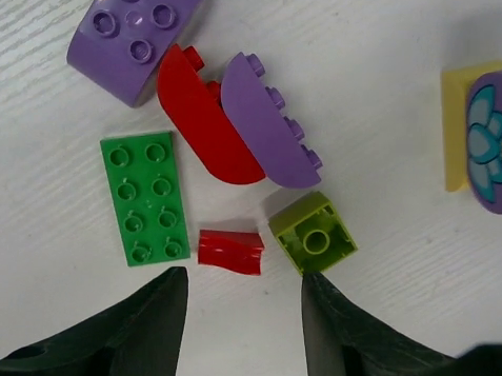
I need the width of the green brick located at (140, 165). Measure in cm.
I'd put it at 3.1cm.
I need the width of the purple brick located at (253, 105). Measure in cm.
I'd put it at 1.9cm.
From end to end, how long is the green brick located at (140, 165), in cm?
around 6.2cm
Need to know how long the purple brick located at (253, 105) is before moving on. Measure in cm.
That's around 6.0cm.
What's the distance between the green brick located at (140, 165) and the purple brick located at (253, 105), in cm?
Straight line: 6.0cm.
